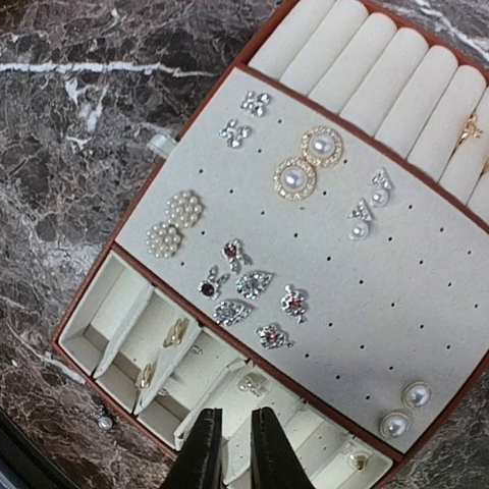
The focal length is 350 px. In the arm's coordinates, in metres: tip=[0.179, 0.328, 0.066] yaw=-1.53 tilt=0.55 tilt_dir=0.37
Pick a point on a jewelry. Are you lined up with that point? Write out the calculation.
Jewelry: pixel (209, 287)
Spot straight below the gripper: (257, 378)
Gap right in the picture ≈ -0.016 m
Gap up in the picture ≈ 0.039 m
Picture right, in the arm's axes = (cos(yaw), sin(yaw)) = (cos(-1.53), sin(-1.53)) = (0.041, -0.999)
Picture up, in the arm's axes = (-sin(yaw), cos(yaw)) = (0.999, 0.041)
Move = gap right × picture right + gap up × picture up = -0.016 × (0.041, -0.999) + 0.039 × (0.999, 0.041) = (0.038, 0.018) m
Goal = tip + move = (0.179, 0.328) + (0.038, 0.018) = (0.217, 0.346) m
Length of the move = √(0.038² + 0.018²) = 0.042 m
Lined up (within 0.02 m)? 0.042 ≥ 0.02, so no
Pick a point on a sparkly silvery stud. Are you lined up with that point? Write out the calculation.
Sparkly silvery stud: pixel (252, 284)
Spot straight below the gripper: (257, 378)
Gap right in the picture ≈ 0.000 m
Gap up in the picture ≈ 0.040 m
Picture right, in the arm's axes = (cos(yaw), sin(yaw)) = (cos(-1.53), sin(-1.53)) = (0.041, -0.999)
Picture up, in the arm's axes = (-sin(yaw), cos(yaw)) = (0.999, 0.041)
Move = gap right × picture right + gap up × picture up = 0.000 × (0.041, -0.999) + 0.040 × (0.999, 0.041) = (0.040, 0.002) m
Goal = tip + move = (0.179, 0.328) + (0.040, 0.002) = (0.219, 0.330) m
Length of the move = √(0.040² + 0.002²) = 0.040 m
Lined up (within 0.02 m)? 0.040 ≥ 0.02, so no
